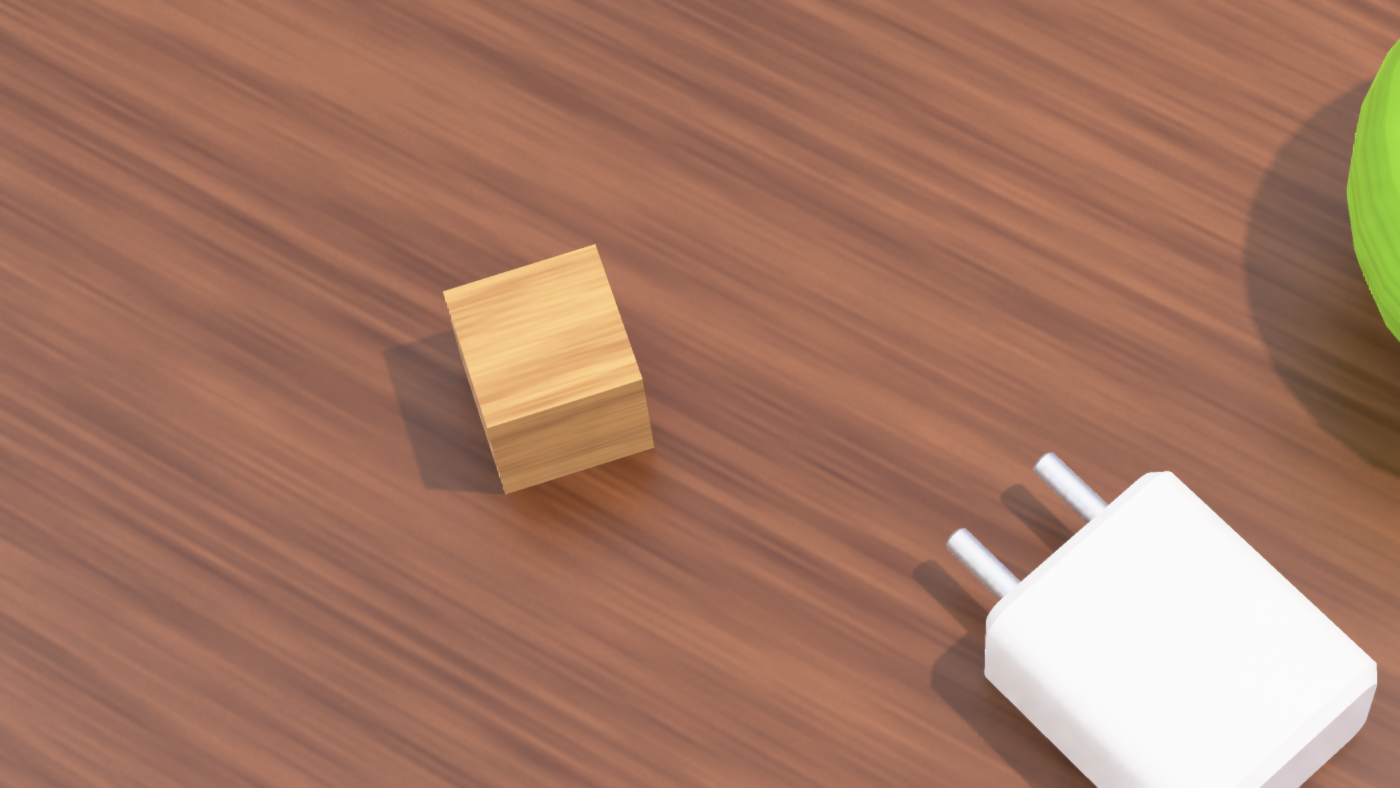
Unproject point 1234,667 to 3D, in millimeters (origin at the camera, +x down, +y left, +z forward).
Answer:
(41, -80, 523)

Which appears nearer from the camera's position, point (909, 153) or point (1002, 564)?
point (1002, 564)

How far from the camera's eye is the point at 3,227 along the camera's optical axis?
1.962 ft

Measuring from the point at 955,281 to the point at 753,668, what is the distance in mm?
76

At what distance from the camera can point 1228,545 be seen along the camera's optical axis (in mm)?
532

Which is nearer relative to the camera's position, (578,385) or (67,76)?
(578,385)

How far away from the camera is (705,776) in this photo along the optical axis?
548mm

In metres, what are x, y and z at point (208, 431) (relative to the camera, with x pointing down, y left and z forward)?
(0.006, 0.081, 0.579)

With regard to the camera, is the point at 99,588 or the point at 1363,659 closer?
the point at 1363,659

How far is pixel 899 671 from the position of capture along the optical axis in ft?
1.815

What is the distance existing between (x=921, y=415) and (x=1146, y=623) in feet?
0.208

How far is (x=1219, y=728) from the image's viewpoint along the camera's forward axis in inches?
20.42

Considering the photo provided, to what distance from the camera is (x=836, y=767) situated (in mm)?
547

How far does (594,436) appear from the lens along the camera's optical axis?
1.844ft

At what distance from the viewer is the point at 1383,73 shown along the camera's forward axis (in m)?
0.539

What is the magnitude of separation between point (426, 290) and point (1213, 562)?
143mm

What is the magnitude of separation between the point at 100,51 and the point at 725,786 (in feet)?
0.575

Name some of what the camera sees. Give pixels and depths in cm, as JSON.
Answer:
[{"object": "plug", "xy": [1168, 647], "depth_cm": 52.5}]
